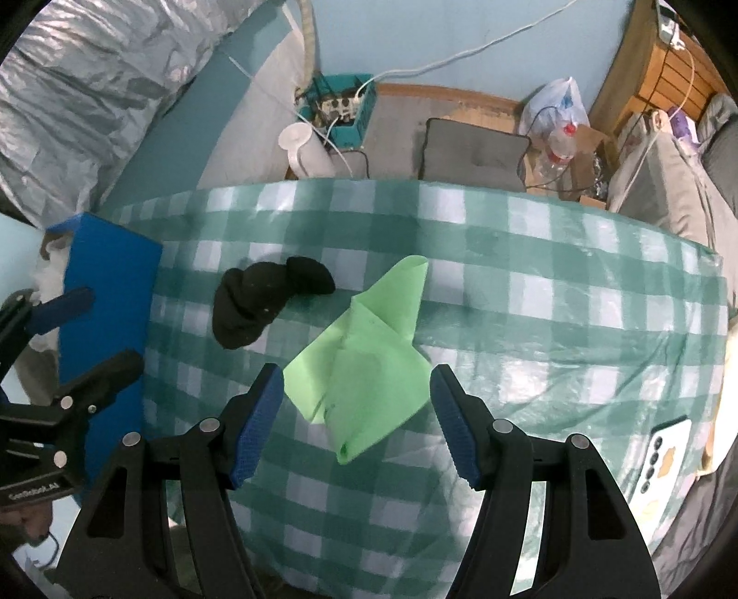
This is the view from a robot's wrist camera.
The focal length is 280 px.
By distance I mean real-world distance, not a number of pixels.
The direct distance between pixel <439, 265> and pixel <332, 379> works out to 0.103m.
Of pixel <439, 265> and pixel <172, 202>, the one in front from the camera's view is pixel <439, 265>.
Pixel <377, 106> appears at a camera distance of 1.027m.
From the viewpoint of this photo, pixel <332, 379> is 0.168m away.
